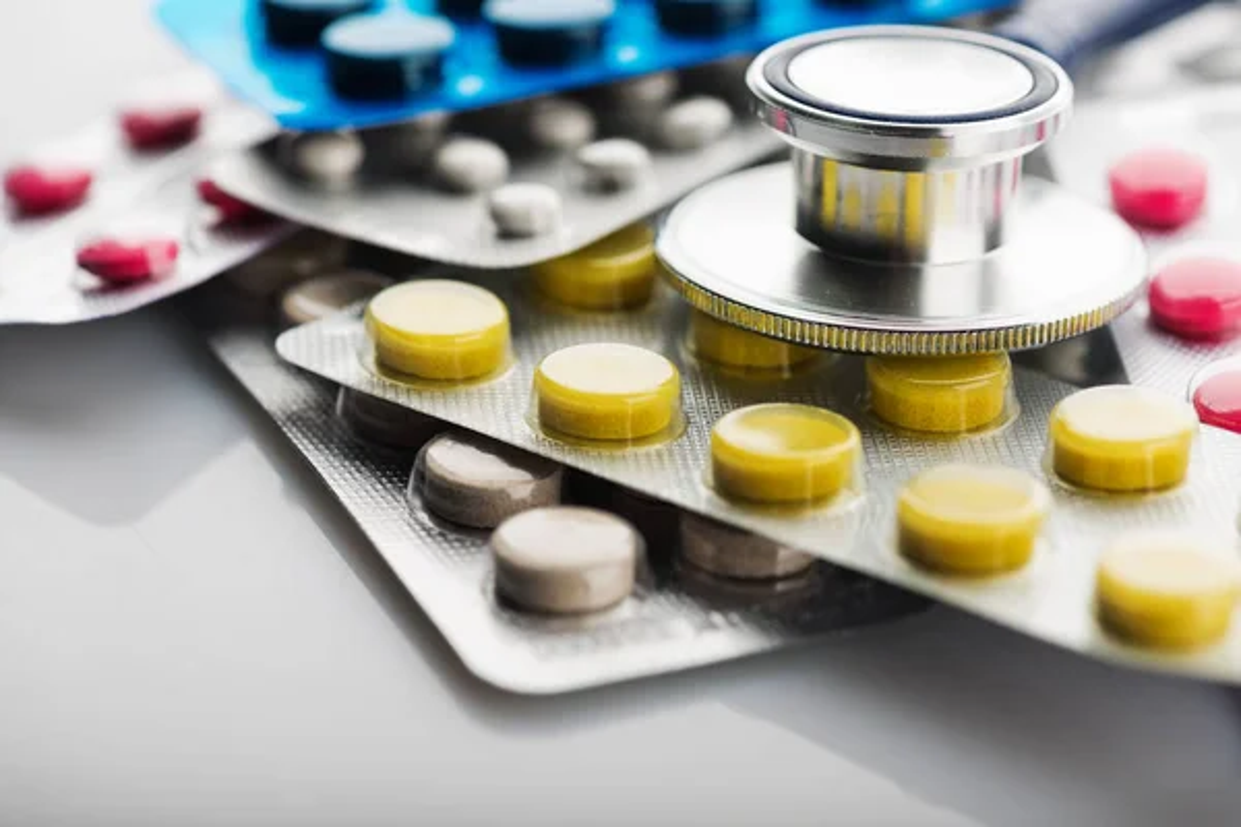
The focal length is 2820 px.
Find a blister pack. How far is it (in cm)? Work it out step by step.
Pixel: (462, 553)
Edge pixels: (183, 304), (902, 615)
Span in pixels = √((902 − 183)² + (615 − 304)²) = 783 px
Real span ≈ 5.5 cm
Depth = focal length × real span / span in pixels = 2820 × 5.5 / 783 = 19.8 cm
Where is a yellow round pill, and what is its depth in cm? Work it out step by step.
Pixel: (782, 453)
Edge pixels: (712, 455), (861, 449)
Span in pixels = √((861 − 712)² + (455 − 449)²) = 149 px
Real span ≈ 1.0 cm
Depth = focal length × real span / span in pixels = 2820 × 1.0 / 149 = 18.9 cm
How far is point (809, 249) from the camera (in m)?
0.220
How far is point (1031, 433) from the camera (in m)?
0.208
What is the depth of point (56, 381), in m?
0.231
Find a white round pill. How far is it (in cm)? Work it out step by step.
Pixel: (565, 559)
Edge pixels: (495, 559), (642, 557)
Span in pixels = √((642 − 495)² + (559 − 557)²) = 147 px
Real span ≈ 1.0 cm
Depth = focal length × real span / span in pixels = 2820 × 1.0 / 147 = 19.2 cm
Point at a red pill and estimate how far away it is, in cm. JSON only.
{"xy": [129, 259], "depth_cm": 23.2}
